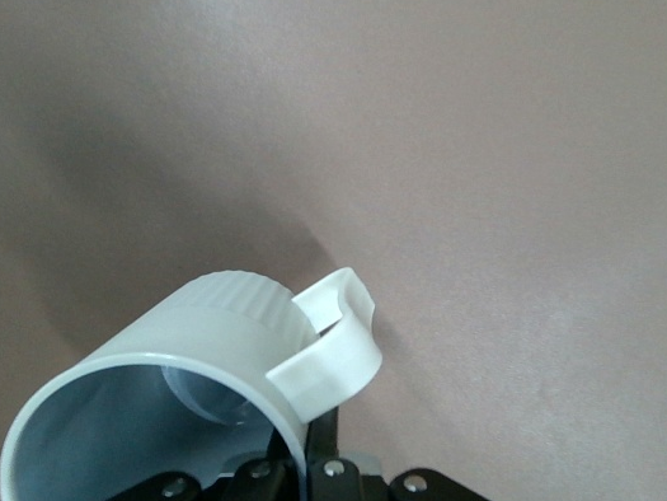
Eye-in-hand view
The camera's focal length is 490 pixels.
Input: closest to cam between the cup at column 175, row 420 and pixel column 385, row 36?
Output: cup at column 175, row 420
Input: closest to cam between pixel column 289, row 410 and pixel column 623, row 134?
Output: pixel column 289, row 410
Input: closest to cam between pixel column 164, row 116 and pixel column 259, row 481?
Output: pixel column 259, row 481
Input: If I drew a straight line from pixel column 623, row 134 to the cup at column 175, row 420, how long would it be, in cm? Number only.
Output: 23.9
